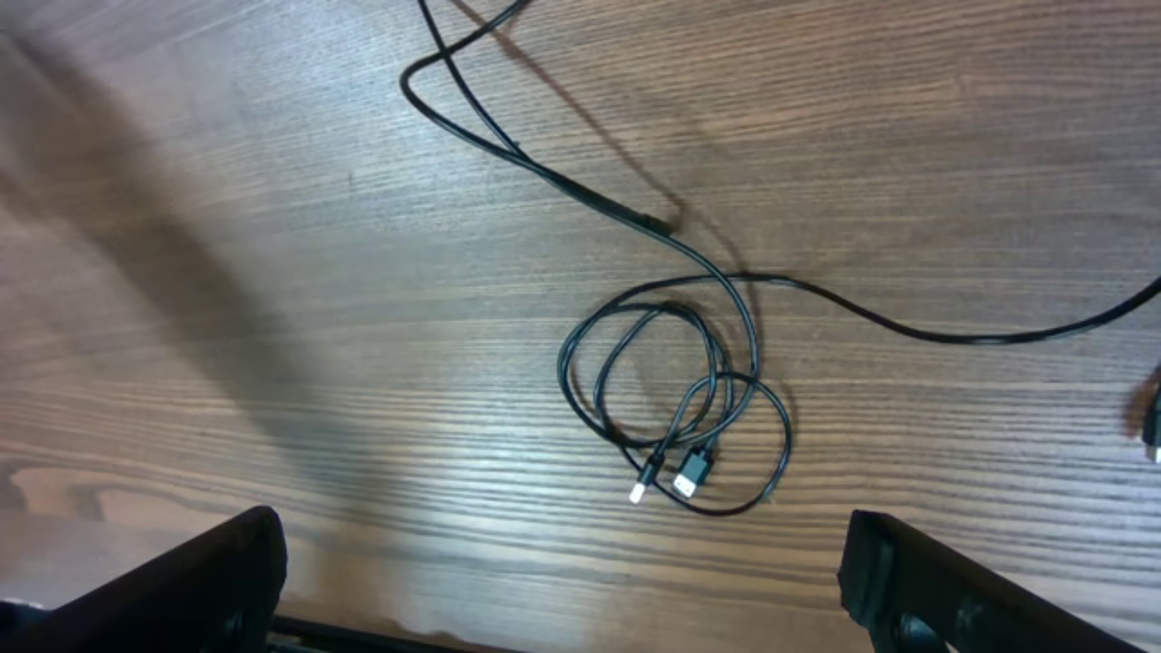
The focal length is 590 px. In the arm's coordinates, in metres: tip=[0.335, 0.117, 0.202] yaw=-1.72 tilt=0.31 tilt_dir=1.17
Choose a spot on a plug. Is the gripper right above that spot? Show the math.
Plug: at (699, 459)
Spot straight below the gripper: (706, 252)
Gap right in the picture ~ 0.006 m
Gap up in the picture ~ -0.115 m
Picture right, in the arm's axes = (cos(yaw), sin(yaw)) = (cos(-1.72), sin(-1.72)) = (-0.149, -0.989)
Picture up, in the arm's axes = (-sin(yaw), cos(yaw)) = (0.989, -0.149)
Move = gap right * picture right + gap up * picture up = 0.006 * (-0.149, -0.989) + (-0.115) * (0.989, -0.149) = (-0.115, 0.011) m
Goal = tip + move = (0.335, 0.117) + (-0.115, 0.011) = (0.220, 0.128) m
Length of the move = sqrt((-0.115)**2 + 0.011**2) = 0.116 m
Lined up (within 0.02 m)? 0.116 >= 0.02, so no
